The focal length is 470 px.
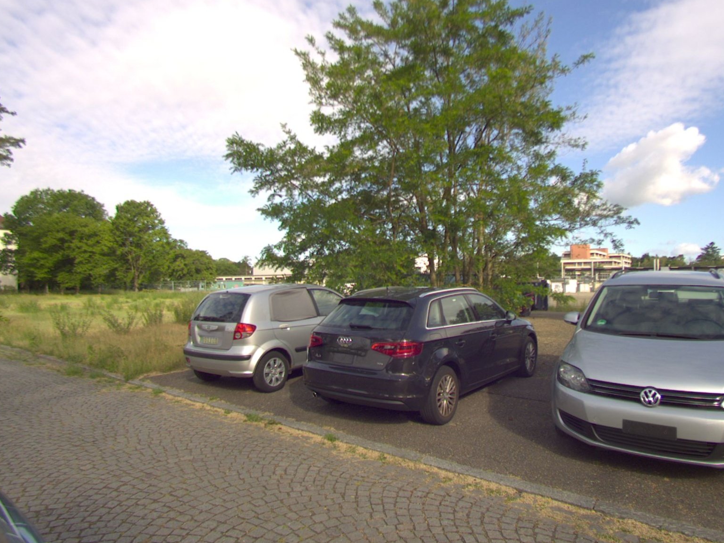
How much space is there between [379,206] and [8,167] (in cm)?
6145

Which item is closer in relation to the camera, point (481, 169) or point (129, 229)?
point (481, 169)

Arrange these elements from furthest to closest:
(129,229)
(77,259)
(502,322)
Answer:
(77,259)
(129,229)
(502,322)

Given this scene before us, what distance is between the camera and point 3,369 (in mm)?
9157

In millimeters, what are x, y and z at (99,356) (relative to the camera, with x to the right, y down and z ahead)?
(-4930, 1554, 8986)

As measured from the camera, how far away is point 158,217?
196 ft

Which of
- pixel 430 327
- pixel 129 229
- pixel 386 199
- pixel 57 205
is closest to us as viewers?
pixel 430 327

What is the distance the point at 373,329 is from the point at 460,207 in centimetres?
841

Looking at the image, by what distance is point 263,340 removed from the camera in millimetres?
6541

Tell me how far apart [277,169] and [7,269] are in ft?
278

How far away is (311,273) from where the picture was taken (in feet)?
38.0

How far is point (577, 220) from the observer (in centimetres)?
1484

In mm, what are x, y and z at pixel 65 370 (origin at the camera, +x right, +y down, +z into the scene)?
(-5559, 1812, 8992)

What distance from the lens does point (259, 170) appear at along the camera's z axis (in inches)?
442

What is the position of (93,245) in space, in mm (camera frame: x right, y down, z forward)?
(-35450, -3285, 63221)

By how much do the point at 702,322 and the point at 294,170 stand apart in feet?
29.3

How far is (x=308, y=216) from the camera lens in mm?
10247

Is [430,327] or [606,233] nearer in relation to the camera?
[430,327]

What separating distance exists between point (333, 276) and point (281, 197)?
8.03 feet

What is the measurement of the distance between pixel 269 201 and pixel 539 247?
668 centimetres

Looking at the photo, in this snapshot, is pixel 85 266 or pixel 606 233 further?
pixel 85 266

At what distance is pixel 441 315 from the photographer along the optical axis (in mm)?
5340

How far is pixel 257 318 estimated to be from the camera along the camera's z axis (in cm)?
655
